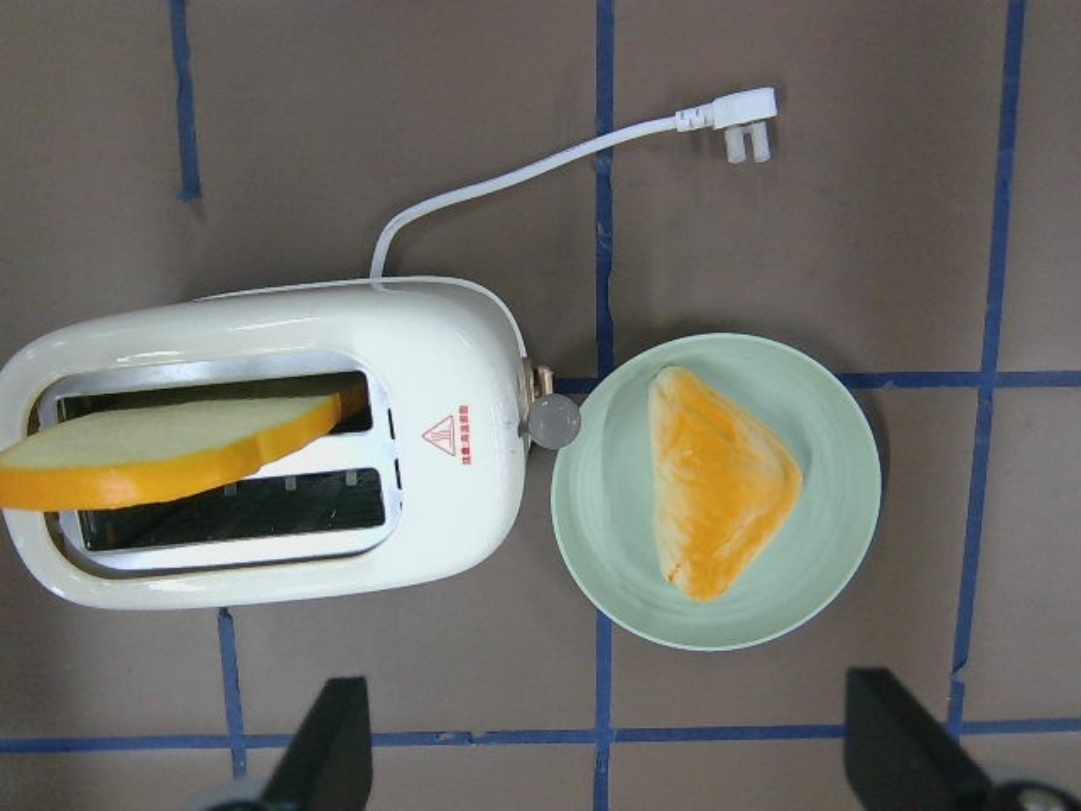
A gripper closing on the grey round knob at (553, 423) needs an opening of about 2.3 cm.
